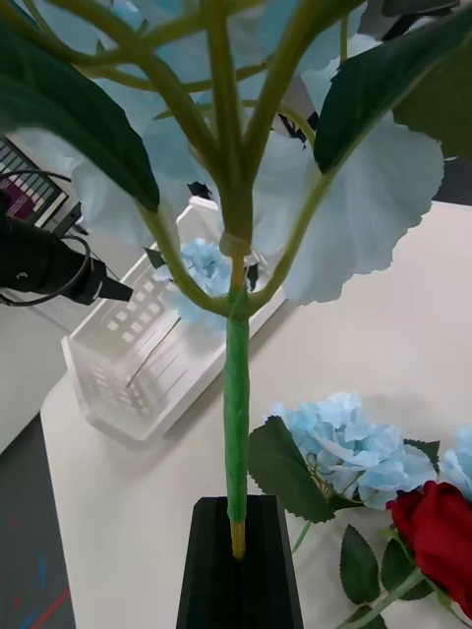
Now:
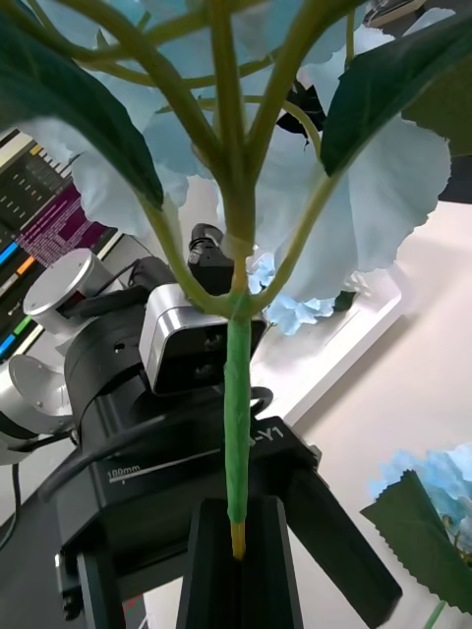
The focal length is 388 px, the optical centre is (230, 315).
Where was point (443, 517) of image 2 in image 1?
[308, 454]
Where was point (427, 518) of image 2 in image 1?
[285, 452]
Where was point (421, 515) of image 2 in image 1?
[280, 450]
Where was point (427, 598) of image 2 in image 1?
[302, 523]
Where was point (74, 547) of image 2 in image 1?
out of view
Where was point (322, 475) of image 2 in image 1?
hidden
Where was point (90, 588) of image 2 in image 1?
out of view
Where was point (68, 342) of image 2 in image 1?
out of view
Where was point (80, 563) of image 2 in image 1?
out of view
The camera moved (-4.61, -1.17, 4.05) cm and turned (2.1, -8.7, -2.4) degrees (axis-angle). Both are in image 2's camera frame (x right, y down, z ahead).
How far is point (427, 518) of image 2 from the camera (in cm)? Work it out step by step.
Same point in image 1: (285, 452)
Lens distortion: small
Without the rotation = (285, 452) rotated by (-2.1, 8.7, 2.4) degrees = (342, 477)
Shift in x = 342 - 427 = -85 px
Pixels from centre = 342 - 230 = 112 px
Depth = (focal length * move right - pixels from centre * move ahead) / shift = (388 * (-4.61) - 112 * 4.05) / (-85) = (-1788.68 - 453.6) / (-85) = -2242.28 / (-85) = 26.4 cm
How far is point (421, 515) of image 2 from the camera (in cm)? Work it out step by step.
Same point in image 1: (280, 450)
Lens distortion: small
Without the rotation = (280, 450) rotated by (-2.1, 8.7, 2.4) degrees = (336, 474)
Shift in x = 336 - 421 = -85 px
Pixels from centre = 336 - 230 = 106 px
Depth = (focal length * move right - pixels from centre * move ahead) / shift = (388 * (-4.61) - 106 * 4.05) / (-85) = (-1788.68 - 429.3) / (-85) = -2217.98 / (-85) = 26.1 cm
